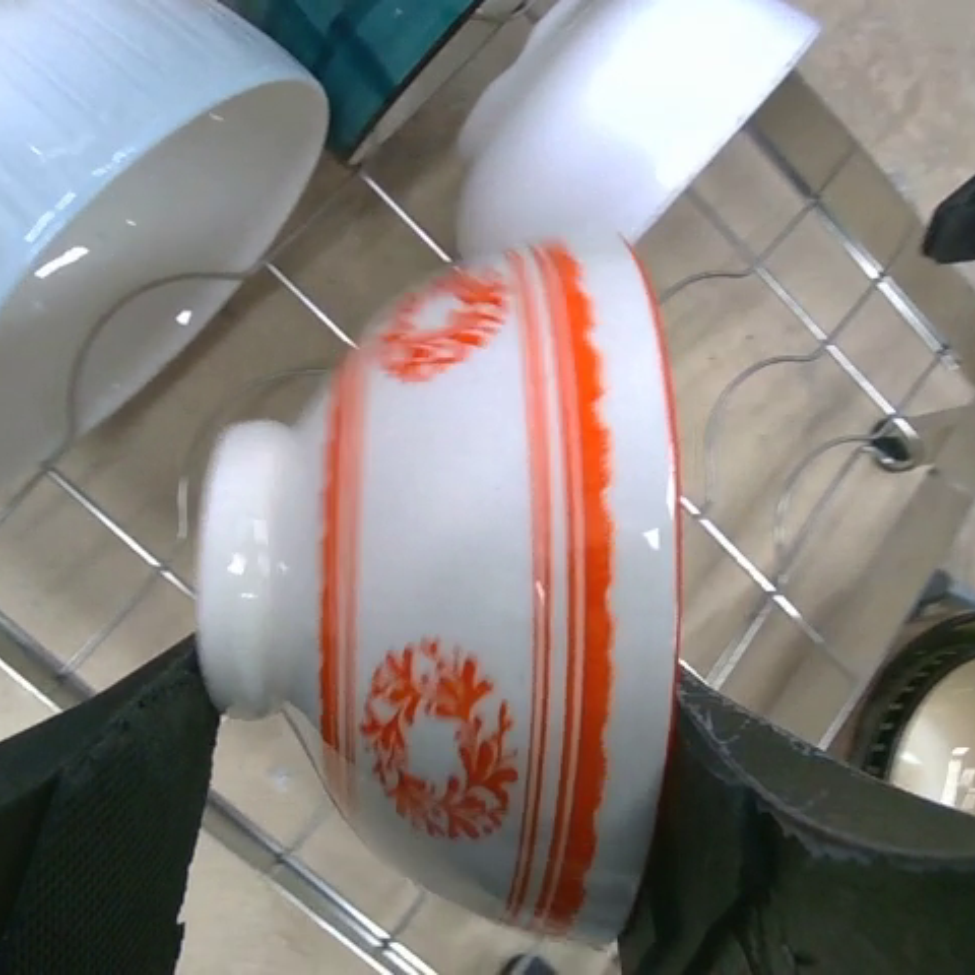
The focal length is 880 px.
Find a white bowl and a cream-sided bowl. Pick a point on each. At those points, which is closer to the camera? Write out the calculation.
White bowl: pixel (68, 147), depth ≈ 14.0 cm
Cream-sided bowl: pixel (437, 573), depth ≈ 9.7 cm
Compare the depths: 9.7 < 14.0
Closer to the camera: cream-sided bowl
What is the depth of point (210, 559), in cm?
10.8
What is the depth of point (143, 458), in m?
0.275
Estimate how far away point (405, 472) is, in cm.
10.1
